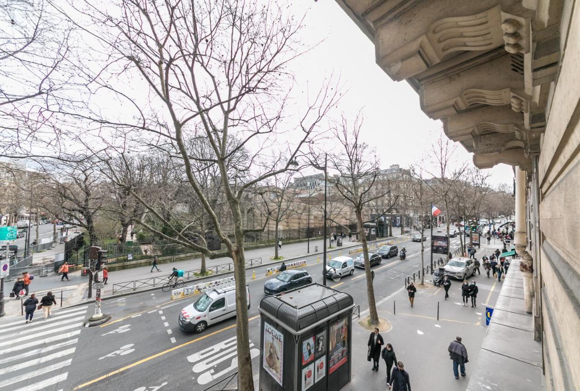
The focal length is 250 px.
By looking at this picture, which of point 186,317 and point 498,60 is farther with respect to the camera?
point 186,317

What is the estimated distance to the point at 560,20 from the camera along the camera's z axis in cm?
138

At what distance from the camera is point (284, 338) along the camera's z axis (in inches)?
280

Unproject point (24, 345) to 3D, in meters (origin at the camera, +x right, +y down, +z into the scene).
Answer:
(-10.80, 6.10, 10.02)

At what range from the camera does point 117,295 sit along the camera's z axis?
15.6 m

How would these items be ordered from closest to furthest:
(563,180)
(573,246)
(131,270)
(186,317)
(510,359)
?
(573,246)
(563,180)
(510,359)
(186,317)
(131,270)

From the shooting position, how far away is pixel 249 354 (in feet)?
22.0

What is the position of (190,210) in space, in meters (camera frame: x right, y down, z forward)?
(-9.78, 1.49, 24.20)

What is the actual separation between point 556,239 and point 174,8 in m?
6.86

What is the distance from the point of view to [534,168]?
15.8ft

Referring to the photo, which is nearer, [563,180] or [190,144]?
[563,180]

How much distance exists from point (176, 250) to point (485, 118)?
2764 centimetres

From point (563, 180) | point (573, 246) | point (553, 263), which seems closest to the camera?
point (573, 246)

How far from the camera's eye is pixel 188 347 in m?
9.92

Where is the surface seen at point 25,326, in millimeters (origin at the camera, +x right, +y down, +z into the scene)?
(-12508, 6184, 11641)

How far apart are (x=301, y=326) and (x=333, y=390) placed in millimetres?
2629

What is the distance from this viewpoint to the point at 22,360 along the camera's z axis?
29.6 feet

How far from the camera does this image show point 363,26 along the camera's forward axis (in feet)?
8.80

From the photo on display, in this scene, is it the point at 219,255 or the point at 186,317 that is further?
the point at 186,317

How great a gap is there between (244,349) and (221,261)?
20285 millimetres

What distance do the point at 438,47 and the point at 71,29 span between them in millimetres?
6190

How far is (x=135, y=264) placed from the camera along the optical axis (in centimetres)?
2228

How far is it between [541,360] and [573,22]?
7.47 m
